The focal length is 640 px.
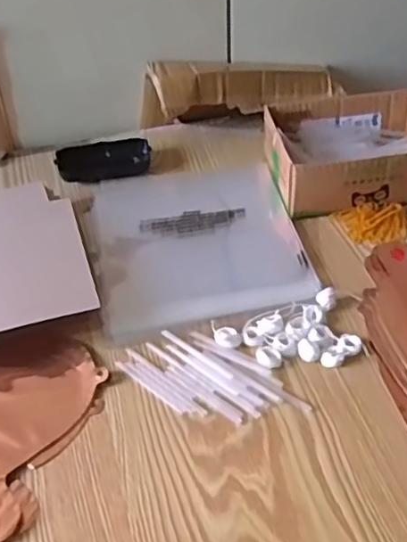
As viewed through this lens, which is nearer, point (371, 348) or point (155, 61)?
point (371, 348)

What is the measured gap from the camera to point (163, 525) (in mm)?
470

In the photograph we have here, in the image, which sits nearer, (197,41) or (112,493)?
(112,493)

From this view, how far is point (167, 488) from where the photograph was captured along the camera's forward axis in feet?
1.609

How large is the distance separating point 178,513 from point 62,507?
8.7cm

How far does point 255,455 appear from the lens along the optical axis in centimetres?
50.7

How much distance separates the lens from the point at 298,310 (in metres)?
0.597

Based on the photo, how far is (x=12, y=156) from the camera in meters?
0.800

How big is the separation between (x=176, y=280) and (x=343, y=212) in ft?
0.673

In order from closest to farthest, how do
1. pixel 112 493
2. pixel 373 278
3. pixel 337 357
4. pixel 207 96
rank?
pixel 112 493
pixel 337 357
pixel 373 278
pixel 207 96

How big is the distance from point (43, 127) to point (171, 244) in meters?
0.268

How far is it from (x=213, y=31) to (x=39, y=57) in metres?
0.217

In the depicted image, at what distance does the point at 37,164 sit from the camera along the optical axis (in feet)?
2.563

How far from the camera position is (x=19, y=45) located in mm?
737

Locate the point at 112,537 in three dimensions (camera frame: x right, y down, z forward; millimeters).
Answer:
(-66, 192, 467)

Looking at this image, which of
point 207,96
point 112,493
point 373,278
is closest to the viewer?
point 112,493

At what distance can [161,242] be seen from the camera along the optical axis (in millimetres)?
667

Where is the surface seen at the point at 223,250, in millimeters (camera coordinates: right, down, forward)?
(21, -22, 657)

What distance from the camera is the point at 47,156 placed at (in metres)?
0.794

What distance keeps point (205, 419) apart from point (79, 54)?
1.579 ft

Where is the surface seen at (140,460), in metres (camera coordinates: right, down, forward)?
(-0.050, 0.149, 0.507)

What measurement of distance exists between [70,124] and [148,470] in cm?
47.9

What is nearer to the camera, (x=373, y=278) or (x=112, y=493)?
(x=112, y=493)
